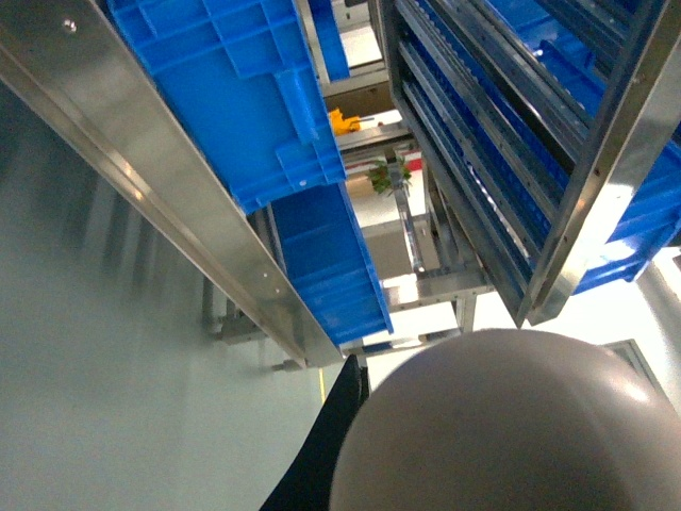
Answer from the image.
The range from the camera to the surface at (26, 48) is 33 cm.
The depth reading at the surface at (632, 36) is 45 cm.
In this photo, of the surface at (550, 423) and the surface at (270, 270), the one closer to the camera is the surface at (550, 423).
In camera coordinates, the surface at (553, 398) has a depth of 7 cm.
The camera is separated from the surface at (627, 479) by 7 cm.
